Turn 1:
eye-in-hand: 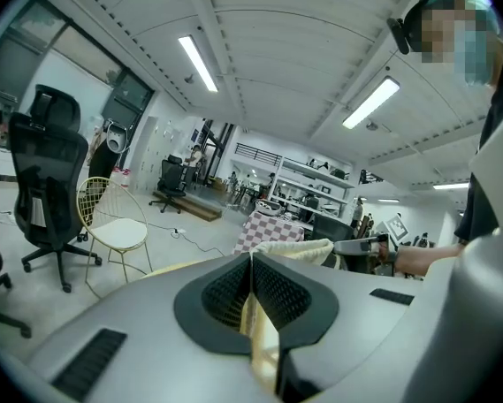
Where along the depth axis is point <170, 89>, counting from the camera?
roughly 247cm

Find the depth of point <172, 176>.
roughly 252cm

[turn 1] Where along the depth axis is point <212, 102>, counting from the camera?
roughly 304cm

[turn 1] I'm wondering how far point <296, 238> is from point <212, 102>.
roughly 390cm

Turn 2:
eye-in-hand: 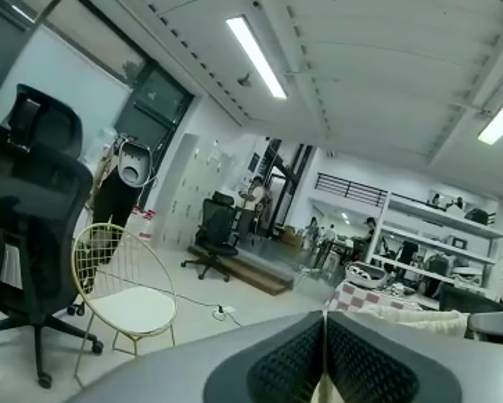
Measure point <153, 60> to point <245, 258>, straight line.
roughly 366cm

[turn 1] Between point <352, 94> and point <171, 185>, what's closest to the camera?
point <352, 94>

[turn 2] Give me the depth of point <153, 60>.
roughly 304cm

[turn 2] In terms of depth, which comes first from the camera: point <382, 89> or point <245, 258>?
point <382, 89>

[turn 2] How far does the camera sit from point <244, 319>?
roughly 199cm

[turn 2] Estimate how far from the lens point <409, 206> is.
roughly 233cm

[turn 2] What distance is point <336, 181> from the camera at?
roughly 600cm

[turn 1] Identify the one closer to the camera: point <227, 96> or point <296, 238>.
point <296, 238>

